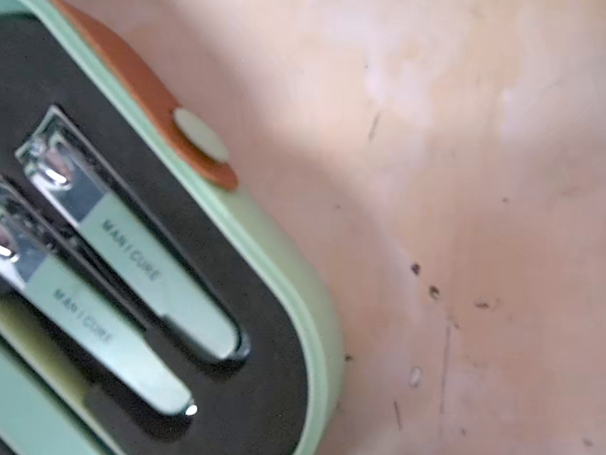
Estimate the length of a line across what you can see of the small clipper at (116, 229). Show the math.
Actual span ≈ 5.3 cm
Edges: (34, 132), (225, 359)
Span in the image = √((225 - 34)² + (359 - 132)²) = 297 px
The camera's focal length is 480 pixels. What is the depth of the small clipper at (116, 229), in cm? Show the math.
Depth = focal length × actual span / span in the image = 480 × 5.3 / 297 = 8.6 cm
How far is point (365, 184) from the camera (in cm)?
9.7
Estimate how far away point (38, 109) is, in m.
0.089
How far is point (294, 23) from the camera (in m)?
0.096
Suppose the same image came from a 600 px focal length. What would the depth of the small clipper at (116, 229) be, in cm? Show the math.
Depth = focal length × actual span / span in the image = 600 × 5.3 / 297 = 10.7 cm
